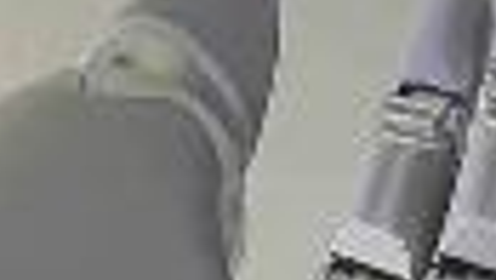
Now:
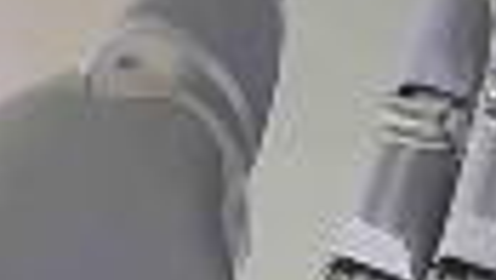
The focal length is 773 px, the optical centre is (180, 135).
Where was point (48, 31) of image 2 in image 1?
[37, 25]
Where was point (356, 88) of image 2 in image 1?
[338, 100]
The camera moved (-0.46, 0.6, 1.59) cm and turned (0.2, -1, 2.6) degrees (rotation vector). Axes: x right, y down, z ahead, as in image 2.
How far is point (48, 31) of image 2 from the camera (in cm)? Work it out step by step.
Same point in image 1: (37, 25)
Lens distortion: too large to triangulate
Estimated depth ≈ 121.5 cm
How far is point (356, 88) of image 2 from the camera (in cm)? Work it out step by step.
Same point in image 1: (338, 100)
Lens distortion: too large to triangulate
Estimated depth ≈ 101.5 cm
